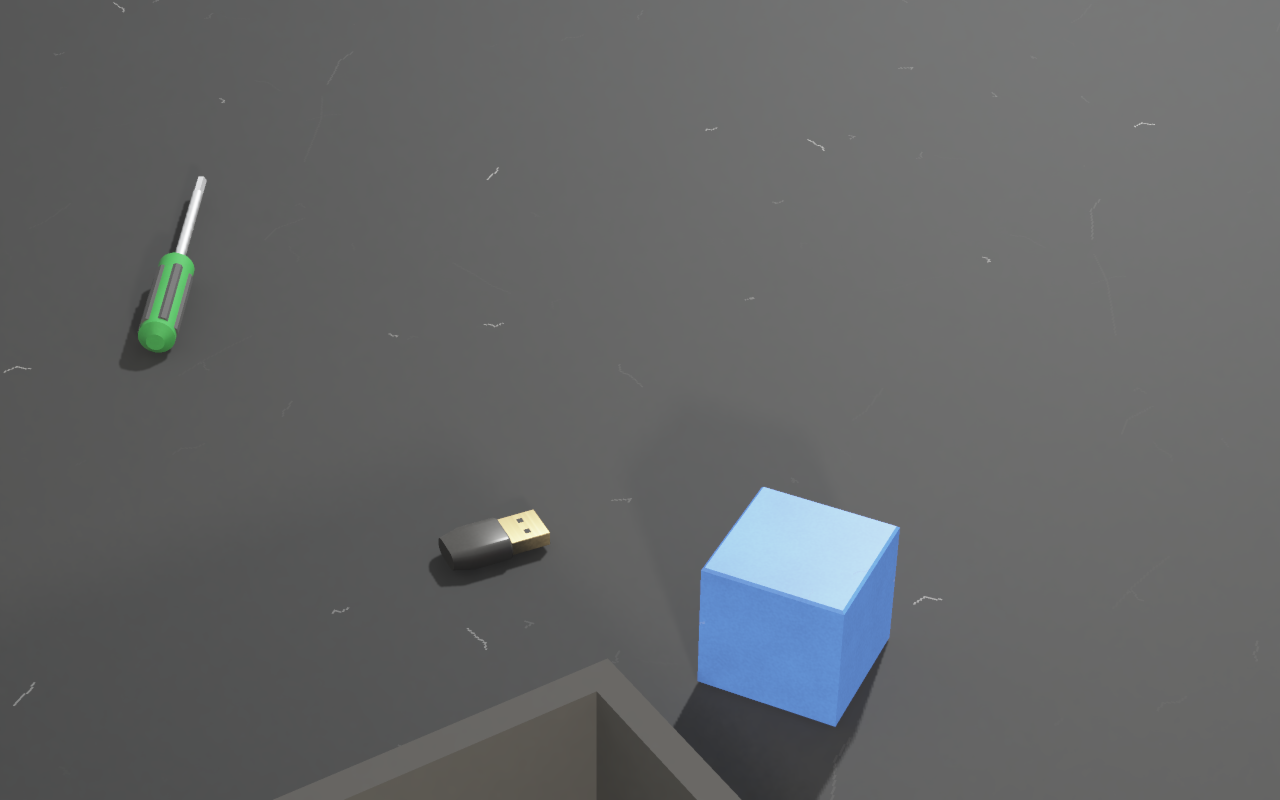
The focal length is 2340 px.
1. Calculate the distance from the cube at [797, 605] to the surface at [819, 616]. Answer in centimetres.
about 0.6 cm
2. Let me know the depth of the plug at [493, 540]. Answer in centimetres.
about 65.9 cm
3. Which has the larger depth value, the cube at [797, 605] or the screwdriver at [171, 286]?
the screwdriver
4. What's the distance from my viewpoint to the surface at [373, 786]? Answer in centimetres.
about 48.5 cm
